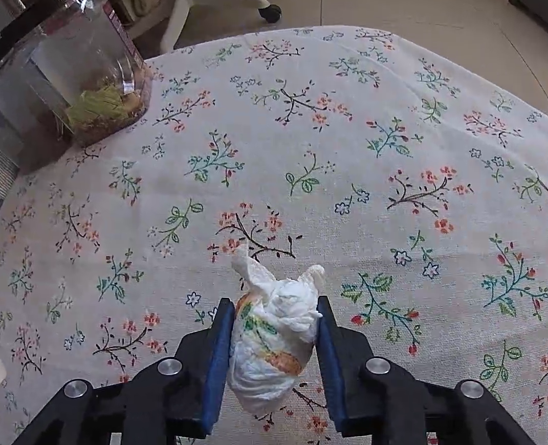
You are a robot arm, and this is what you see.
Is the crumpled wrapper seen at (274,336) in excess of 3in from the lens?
yes

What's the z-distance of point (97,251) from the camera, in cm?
21.6cm

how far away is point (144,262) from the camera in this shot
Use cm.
20.1cm

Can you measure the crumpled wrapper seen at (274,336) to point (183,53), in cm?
34.2cm

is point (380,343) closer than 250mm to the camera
yes

